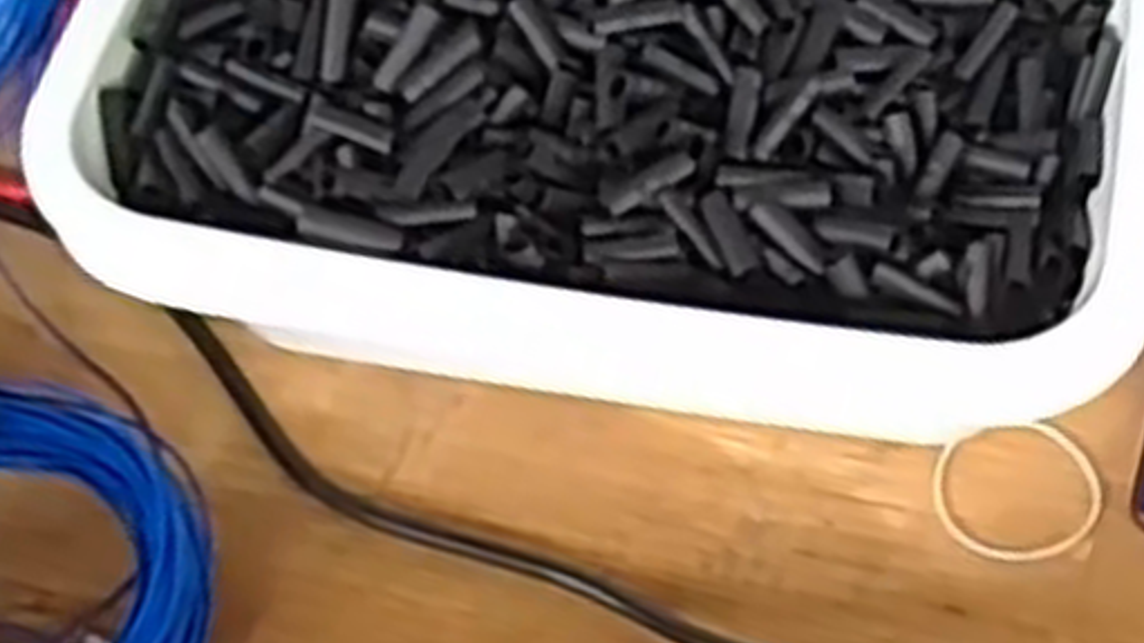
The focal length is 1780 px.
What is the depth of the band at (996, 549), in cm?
50.1
